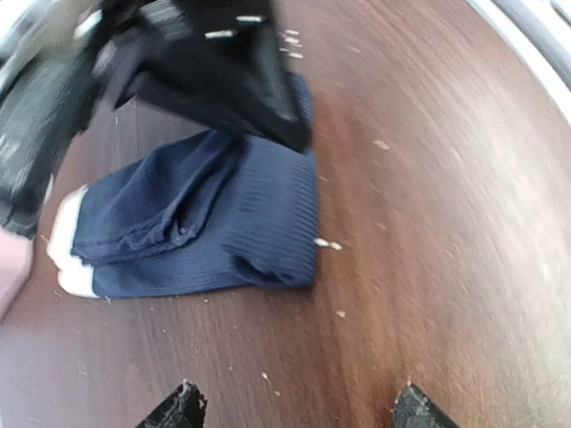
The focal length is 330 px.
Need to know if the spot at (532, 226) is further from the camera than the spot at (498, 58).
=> No.
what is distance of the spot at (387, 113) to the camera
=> 146 millimeters.
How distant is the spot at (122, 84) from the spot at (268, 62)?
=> 64 millimeters.
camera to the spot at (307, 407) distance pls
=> 124 millimeters.
